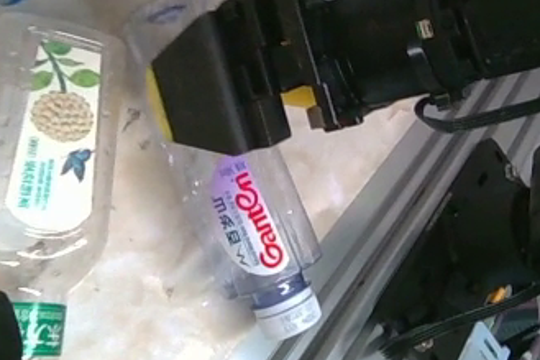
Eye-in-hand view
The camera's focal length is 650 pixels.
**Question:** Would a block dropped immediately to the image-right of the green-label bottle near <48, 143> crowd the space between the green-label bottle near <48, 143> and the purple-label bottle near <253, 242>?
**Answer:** yes

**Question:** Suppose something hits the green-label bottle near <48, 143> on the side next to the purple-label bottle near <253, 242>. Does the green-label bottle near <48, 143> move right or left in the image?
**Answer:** left

